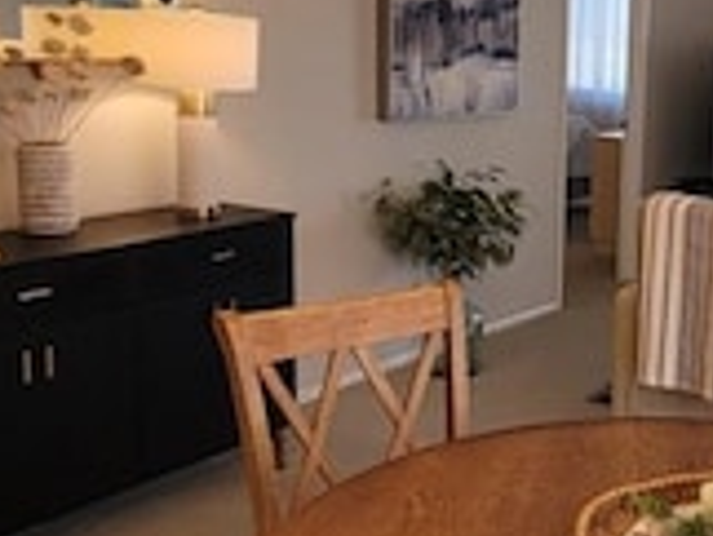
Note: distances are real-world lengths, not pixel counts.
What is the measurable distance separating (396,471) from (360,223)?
2.84 meters

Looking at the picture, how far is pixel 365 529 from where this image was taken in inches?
63.4

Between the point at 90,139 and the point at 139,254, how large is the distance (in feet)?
1.67

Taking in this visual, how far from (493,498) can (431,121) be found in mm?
3236

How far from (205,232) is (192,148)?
0.34 metres

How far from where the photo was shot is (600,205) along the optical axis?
7067 millimetres

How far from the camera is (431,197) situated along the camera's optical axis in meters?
4.66

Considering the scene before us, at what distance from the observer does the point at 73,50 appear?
3.38 m

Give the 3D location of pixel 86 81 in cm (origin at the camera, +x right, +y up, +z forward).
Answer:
(-67, 50, 338)

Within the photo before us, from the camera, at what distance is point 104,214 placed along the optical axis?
3790 mm

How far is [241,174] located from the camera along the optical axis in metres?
4.19

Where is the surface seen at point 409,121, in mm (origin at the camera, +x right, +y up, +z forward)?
(241, 585, 4689)

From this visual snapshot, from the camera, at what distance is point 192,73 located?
134 inches

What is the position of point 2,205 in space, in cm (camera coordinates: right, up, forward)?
(-90, 18, 356)

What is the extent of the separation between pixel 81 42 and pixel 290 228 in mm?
815

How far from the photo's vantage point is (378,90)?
14.9 ft

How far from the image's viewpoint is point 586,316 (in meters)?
5.55

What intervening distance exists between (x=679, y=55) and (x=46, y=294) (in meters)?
4.41
